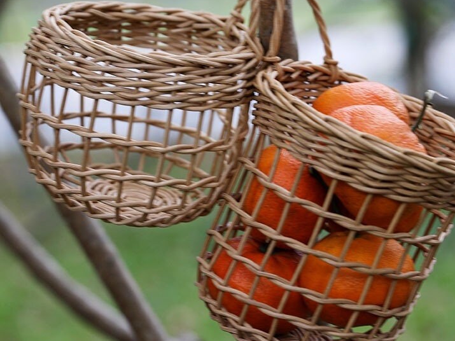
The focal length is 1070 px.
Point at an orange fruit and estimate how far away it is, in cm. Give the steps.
Pixel: (392, 135)
Opposite edges: (373, 106), (383, 227)
Size in the image = √((383 - 373)² + (227 - 106)²) = 121 px
Physical size ≈ 7.1 cm
Depth = focal length · physical size / size in the image = 1070 · 7.1 / 121 = 62.8 cm
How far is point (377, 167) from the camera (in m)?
0.605
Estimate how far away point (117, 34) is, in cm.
80.0
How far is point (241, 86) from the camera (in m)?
0.666
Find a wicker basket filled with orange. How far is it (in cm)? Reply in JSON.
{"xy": [335, 212], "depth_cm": 66.6}
